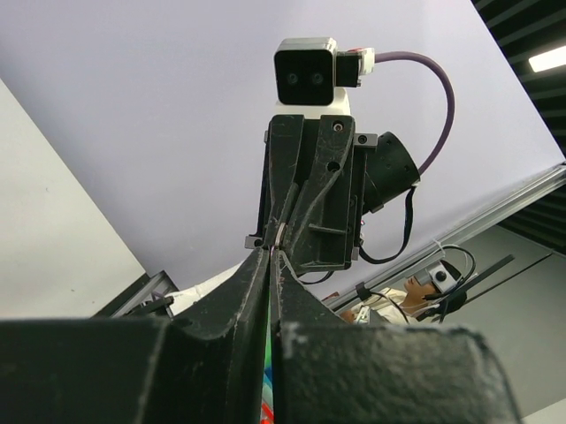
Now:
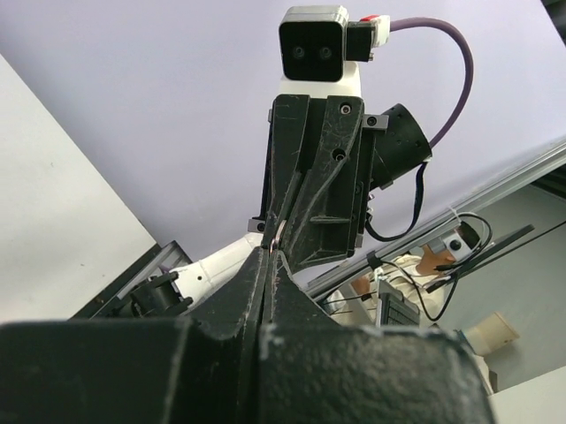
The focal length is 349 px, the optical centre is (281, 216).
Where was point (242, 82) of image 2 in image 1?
[239, 117]
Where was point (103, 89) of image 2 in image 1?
[102, 119]
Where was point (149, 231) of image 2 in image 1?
[139, 260]
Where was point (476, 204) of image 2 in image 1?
[458, 237]
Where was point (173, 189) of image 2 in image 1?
[166, 218]
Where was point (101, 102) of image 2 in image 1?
[99, 131]
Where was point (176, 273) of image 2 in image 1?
[171, 298]
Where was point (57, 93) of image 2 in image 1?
[55, 121]
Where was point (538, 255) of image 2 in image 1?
[513, 294]
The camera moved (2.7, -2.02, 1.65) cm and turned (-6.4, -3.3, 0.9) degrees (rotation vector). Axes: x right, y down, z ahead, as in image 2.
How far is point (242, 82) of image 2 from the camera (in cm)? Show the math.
Match in image 1: (239, 117)
Lens distortion: small
With the camera's turn undone = (239, 117) rotated by (6.4, 3.3, -0.9) degrees = (256, 75)
Parallax in x = 256 - 242 = 14 px
Pixels from centre = 256 - 281 = -25 px
Depth = (focal length * move right - pixels from centre * move ahead) / parallax = (349 * 2.7 - (-25) * 1.65) / 14 = (942.3 - (-41.25)) / 14 = 983.55 / 14 = 70.3 cm
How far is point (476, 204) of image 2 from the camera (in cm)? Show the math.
Match in image 1: (458, 237)
Lens distortion: small
With the camera's turn undone = (458, 237) rotated by (6.4, 3.3, -0.9) degrees = (484, 195)
Parallax in y = 195 - 204 = -9 px, too small to triangulate
Estimated depth ~ 72.6 cm
